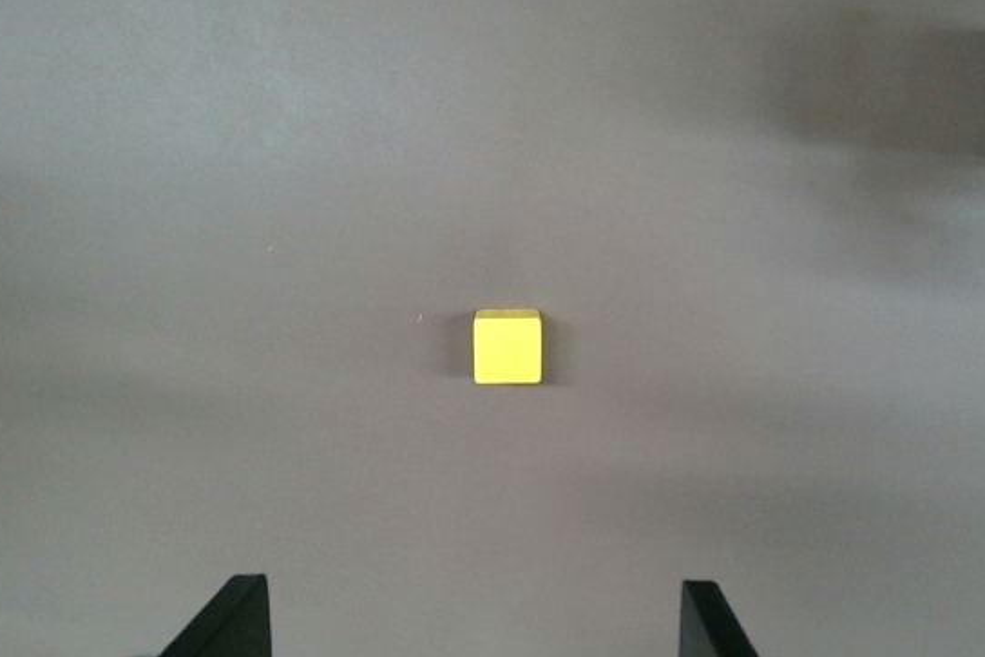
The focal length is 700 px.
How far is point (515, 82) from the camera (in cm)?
53.0
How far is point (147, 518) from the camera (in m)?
0.60
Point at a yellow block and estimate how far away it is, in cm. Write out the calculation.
Position in the image: (509, 335)
Edge pixels: (506, 310), (506, 382)
Apparent size = 382 - 310 = 72 px
Actual size: about 5.4 cm
Distance = focal length * actual size / apparent size = 700 * 5.4 / 72 = 52.5 cm
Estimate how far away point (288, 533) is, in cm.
60.2
